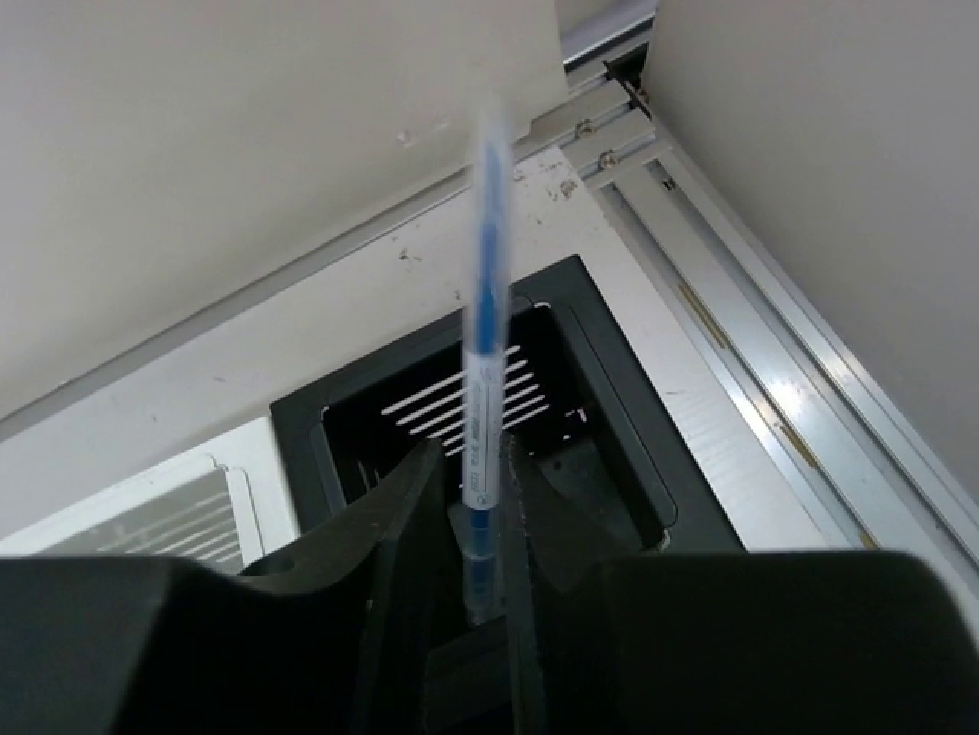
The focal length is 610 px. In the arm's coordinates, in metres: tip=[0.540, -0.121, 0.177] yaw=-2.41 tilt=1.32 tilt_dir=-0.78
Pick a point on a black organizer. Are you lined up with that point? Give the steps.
Black organizer: pixel (609, 386)
Spot straight below the gripper: (558, 548)
Offset right in the picture ≈ 0.034 m
Offset up in the picture ≈ 0.019 m
Picture right, in the arm's axes = (cos(yaw), sin(yaw)) = (cos(-2.41), sin(-2.41)) = (-0.744, -0.668)
Picture up, in the arm's axes = (-sin(yaw), cos(yaw)) = (0.668, -0.744)
Move = offset right × picture right + offset up × picture up = 0.034 × (-0.744, -0.668) + 0.019 × (0.668, -0.744) = (-0.013, -0.037) m
Target = tip + move = (0.540, -0.121) + (-0.013, -0.037) = (0.527, -0.158) m
Distance to move = √((-0.013)² + (-0.037)²) = 0.039 m
Lined up (within 0.02 m)? 0.039 ≥ 0.02, so no
